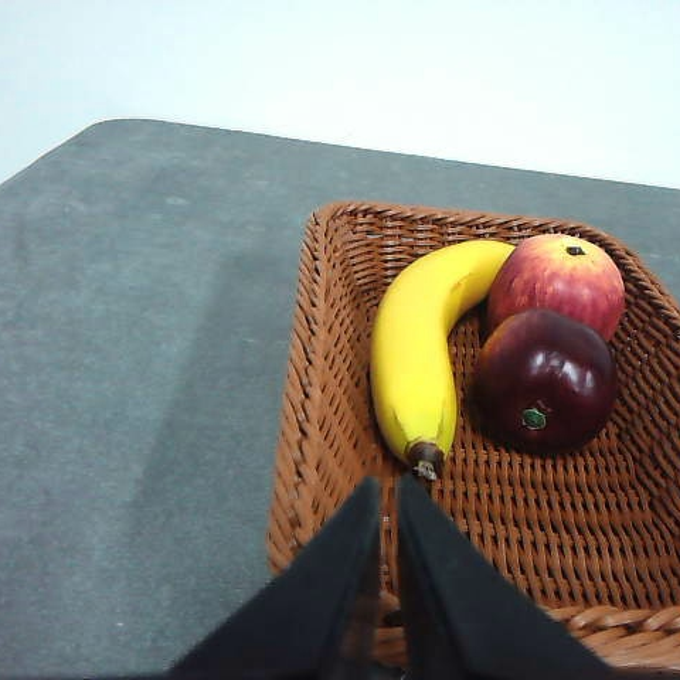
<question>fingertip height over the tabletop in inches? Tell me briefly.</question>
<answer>To bring its tips level with the tabletop, the hand must descend 4.6 inches.</answer>
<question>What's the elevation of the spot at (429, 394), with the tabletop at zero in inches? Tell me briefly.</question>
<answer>The spot at (429, 394) is 1.8 inches above the tabletop.</answer>
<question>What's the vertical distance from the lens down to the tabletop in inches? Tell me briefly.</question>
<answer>The camera is 8.1 inches above the tabletop.</answer>
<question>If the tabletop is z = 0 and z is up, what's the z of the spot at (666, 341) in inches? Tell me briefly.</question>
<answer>Measured up from the tabletop, the spot at (666, 341) is at 2.1 inches.</answer>
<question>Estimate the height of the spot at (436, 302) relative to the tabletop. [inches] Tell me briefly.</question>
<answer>The spot at (436, 302) is 2.0 inches above the tabletop.</answer>
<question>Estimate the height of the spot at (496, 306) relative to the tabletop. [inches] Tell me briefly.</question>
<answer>Relative to the tabletop, the height of the spot at (496, 306) is 1.8 inches.</answer>
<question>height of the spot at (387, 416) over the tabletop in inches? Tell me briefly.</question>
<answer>Relative to the tabletop, the height of the spot at (387, 416) is 1.5 inches.</answer>
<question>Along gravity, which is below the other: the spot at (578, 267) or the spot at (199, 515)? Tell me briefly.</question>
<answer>The one that's lower is the spot at (199, 515).</answer>
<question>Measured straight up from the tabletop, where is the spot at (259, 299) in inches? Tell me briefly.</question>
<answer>The spot at (259, 299) is 0.0 inches above the tabletop.</answer>
